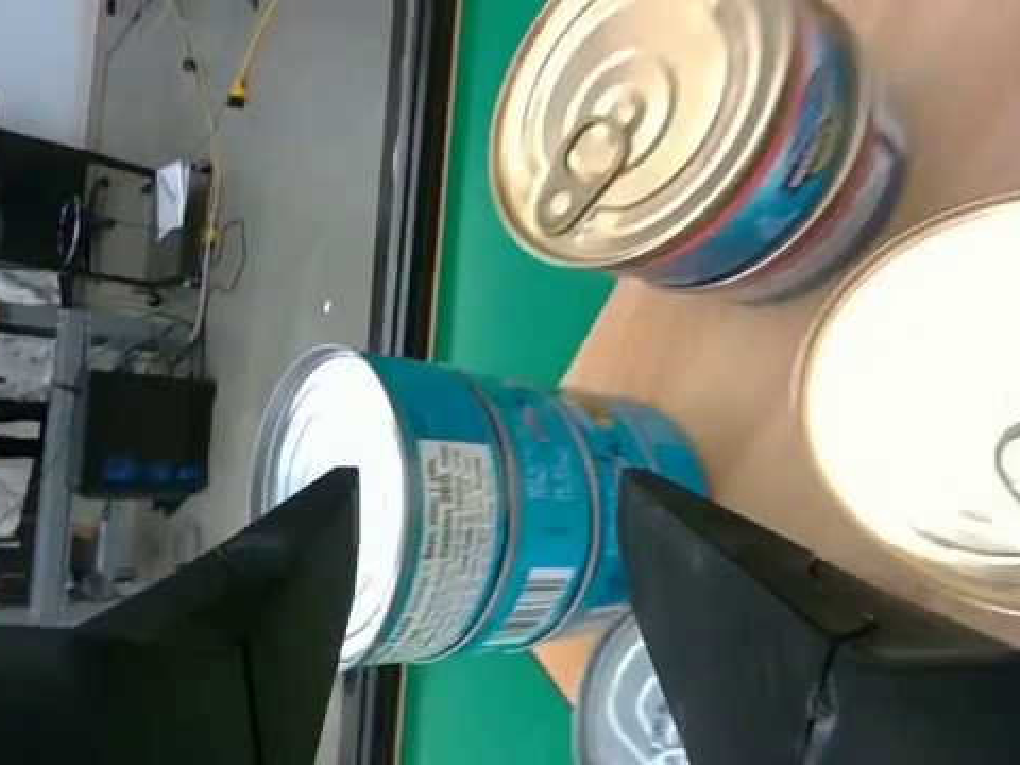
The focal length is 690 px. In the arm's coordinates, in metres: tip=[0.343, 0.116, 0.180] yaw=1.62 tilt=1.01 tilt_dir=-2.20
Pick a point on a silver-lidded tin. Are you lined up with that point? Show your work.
Silver-lidded tin: pixel (623, 721)
Spot straight below the gripper: (841, 519)
Gap right in the picture ≈ -0.036 m
Gap up in the picture ≈ -0.050 m
Picture right, in the arm's axes = (cos(yaw), sin(yaw)) = (cos(1.62), sin(1.62)) = (-0.049, 0.999)
Picture up, in the arm's axes = (-sin(yaw), cos(yaw)) = (-0.999, -0.049)
Move = gap right × picture right + gap up × picture up = -0.036 × (-0.049, 0.999) + (-0.050) × (-0.999, -0.049) = (0.052, -0.034) m
Goal = tip + move = (0.343, 0.116) + (0.052, -0.034) = (0.395, 0.082) m
Length of the move = √(0.052² + (-0.034)²) = 0.062 m
Lined up (within 0.02 m)? 0.062 ≥ 0.02, so no
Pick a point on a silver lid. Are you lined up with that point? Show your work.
Silver lid: pixel (642, 83)
Spot straight below the gripper: (841, 519)
Gap right in the picture ≈ 0.002 m
Gap up in the picture ≈ 0.101 m
Picture right, in the arm's axes = (cos(yaw), sin(yaw)) = (cos(1.62), sin(1.62)) = (-0.049, 0.999)
Picture up, in the arm's axes = (-sin(yaw), cos(yaw)) = (-0.999, -0.049)
Move = gap right × picture right + gap up × picture up = 0.002 × (-0.049, 0.999) + 0.101 × (-0.999, -0.049) = (-0.101, -0.003) m
Goal = tip + move = (0.343, 0.116) + (-0.101, -0.003) = (0.242, 0.113) m
Length of the move = √((-0.101)² + (-0.003)²) = 0.101 m
Lined up (within 0.02 m)? 0.101 ≥ 0.02, so no
